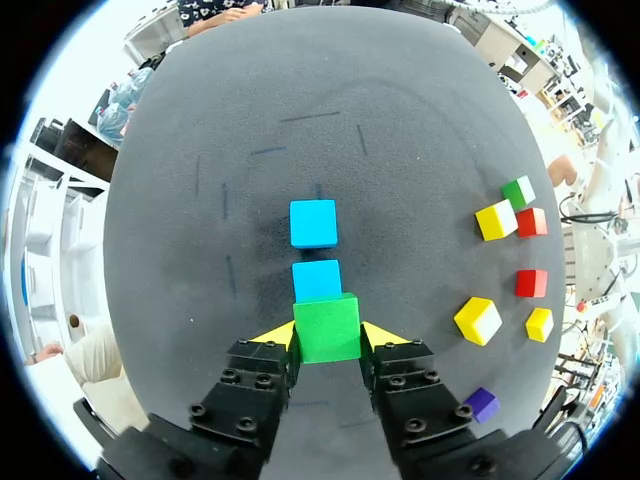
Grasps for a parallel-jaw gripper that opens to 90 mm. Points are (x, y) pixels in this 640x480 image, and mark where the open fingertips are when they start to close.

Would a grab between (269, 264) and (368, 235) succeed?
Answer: Yes

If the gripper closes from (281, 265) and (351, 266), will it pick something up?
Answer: No

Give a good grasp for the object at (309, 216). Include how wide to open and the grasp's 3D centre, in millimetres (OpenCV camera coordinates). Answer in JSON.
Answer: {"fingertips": [[280, 231], [348, 228]], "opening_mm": 52, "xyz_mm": [-11, -11, 159]}

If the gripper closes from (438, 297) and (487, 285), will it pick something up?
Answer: No

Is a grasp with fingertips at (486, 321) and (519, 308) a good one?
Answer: No

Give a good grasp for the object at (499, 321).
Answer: [[447, 352], [491, 283]]

